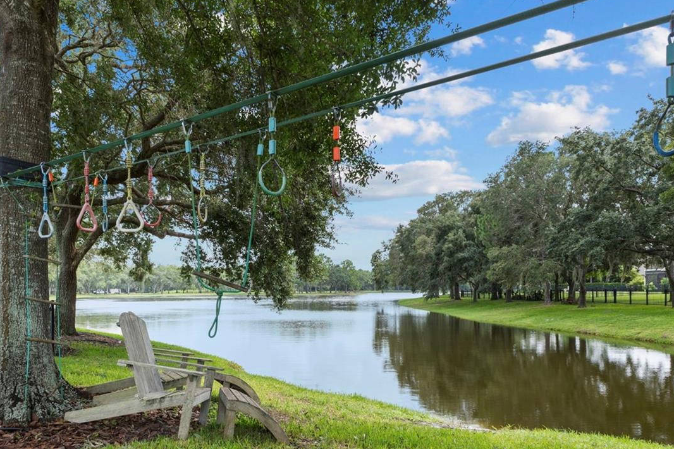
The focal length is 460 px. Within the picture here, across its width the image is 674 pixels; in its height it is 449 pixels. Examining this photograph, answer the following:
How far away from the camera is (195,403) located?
138 inches

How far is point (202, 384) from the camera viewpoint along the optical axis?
16.6ft

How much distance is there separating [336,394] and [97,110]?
699 centimetres

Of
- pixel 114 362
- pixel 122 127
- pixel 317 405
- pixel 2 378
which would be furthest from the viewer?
pixel 122 127

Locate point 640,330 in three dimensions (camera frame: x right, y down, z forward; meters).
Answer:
(11.84, 4.26, 18.94)

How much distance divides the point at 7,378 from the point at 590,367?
13592mm

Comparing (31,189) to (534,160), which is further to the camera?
(534,160)

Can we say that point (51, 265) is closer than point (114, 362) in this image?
No

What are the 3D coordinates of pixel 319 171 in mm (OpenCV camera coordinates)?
(-334, -875, 7905)

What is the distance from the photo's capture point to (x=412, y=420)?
6442 mm

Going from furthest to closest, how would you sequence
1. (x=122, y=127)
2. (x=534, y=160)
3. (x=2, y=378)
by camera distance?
(x=534, y=160) > (x=122, y=127) > (x=2, y=378)

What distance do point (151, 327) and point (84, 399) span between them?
20623 mm

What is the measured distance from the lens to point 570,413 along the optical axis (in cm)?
839

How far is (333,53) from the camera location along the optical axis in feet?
17.8

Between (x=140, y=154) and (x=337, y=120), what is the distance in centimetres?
687

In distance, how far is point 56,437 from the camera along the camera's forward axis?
3.28 metres

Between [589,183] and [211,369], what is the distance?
26.3 m

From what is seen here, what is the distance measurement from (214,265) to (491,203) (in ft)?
82.2

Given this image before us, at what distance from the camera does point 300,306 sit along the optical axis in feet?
155

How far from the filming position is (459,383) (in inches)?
426

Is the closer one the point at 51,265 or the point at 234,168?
the point at 234,168

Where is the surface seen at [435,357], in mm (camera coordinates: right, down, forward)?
(3082, 4265, 14518)

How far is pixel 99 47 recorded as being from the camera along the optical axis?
29.3 ft
